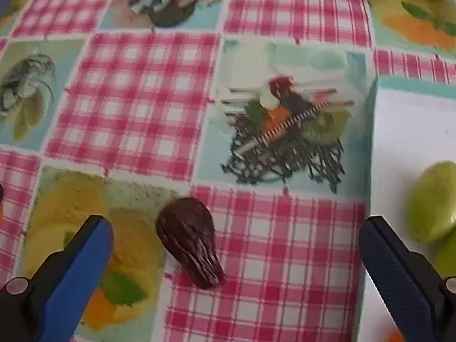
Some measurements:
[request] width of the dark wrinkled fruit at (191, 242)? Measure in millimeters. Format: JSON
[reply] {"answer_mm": 27}
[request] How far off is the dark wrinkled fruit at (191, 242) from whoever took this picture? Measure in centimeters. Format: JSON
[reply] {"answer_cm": 15.8}
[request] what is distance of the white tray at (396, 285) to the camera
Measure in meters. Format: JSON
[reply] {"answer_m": 0.076}
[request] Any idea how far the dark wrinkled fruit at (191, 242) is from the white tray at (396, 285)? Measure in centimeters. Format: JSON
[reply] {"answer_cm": 10.8}
